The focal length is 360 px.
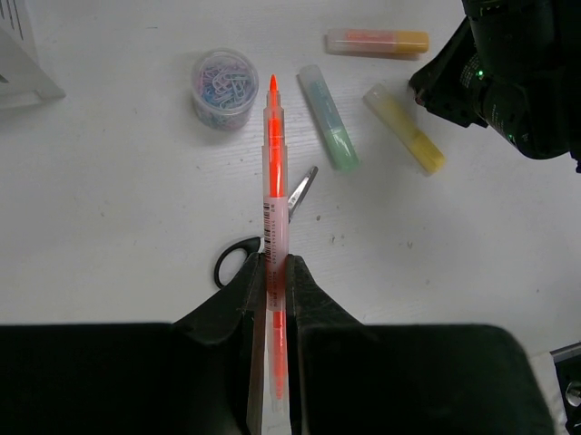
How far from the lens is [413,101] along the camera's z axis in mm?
407

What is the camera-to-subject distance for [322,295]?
0.097m

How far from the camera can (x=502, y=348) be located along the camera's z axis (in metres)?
0.034

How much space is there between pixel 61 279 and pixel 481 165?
46.0 cm

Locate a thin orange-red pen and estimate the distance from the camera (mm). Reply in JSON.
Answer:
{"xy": [273, 155], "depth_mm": 134}

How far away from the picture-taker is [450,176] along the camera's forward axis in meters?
0.410

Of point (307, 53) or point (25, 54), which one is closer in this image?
point (25, 54)

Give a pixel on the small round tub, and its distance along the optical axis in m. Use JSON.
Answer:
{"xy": [223, 77], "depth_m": 0.313}

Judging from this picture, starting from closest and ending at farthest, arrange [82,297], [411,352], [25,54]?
1. [411,352]
2. [25,54]
3. [82,297]

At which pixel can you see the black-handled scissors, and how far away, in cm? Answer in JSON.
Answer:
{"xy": [302, 190], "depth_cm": 37.0}

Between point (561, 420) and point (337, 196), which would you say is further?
point (561, 420)

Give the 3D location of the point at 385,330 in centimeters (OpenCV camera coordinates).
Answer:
(0.9, 1.0, 3.4)

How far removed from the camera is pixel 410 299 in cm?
38.7

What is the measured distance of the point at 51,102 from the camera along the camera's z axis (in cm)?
32.4

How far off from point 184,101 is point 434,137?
278mm

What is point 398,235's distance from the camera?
1.280 feet

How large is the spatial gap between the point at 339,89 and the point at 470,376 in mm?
393

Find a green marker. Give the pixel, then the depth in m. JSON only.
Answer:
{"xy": [329, 119], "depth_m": 0.371}

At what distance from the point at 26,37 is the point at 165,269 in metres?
0.237

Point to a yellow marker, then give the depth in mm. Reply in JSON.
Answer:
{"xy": [403, 127], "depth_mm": 390}

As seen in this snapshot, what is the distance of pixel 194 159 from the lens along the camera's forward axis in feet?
1.143

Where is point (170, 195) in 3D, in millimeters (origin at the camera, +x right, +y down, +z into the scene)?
(-118, -26, 341)
